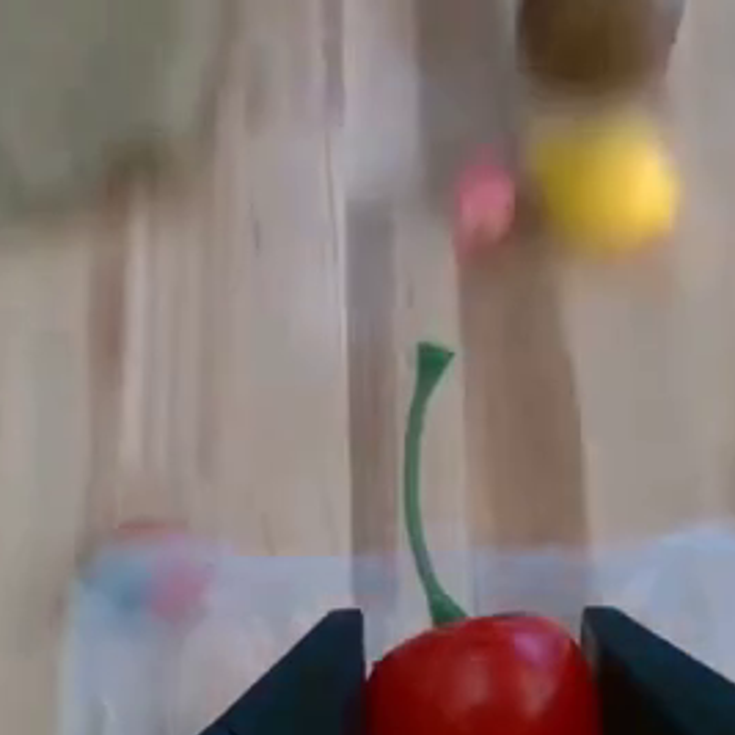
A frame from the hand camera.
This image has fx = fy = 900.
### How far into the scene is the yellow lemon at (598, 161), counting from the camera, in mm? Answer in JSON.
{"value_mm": 327}

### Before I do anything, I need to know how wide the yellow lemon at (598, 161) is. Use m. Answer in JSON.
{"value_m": 0.052}

